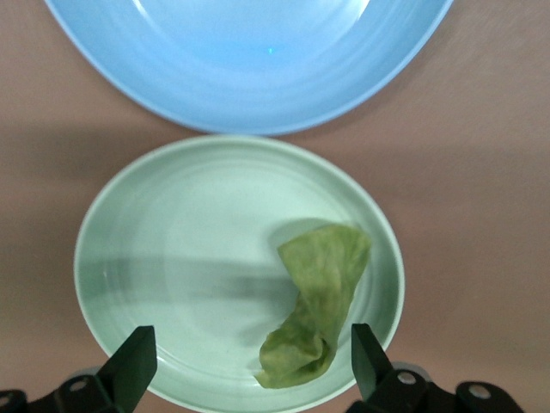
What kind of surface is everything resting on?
Everything rests on a plain, brownish surface.
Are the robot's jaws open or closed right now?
They are open.
How far from the camera would you say the pale green plate at column 198, row 249 is?
21.6 cm
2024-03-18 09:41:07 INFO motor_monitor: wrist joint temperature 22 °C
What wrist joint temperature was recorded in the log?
22 °C
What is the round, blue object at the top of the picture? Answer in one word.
Plate
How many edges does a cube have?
A cube has twelve edges.
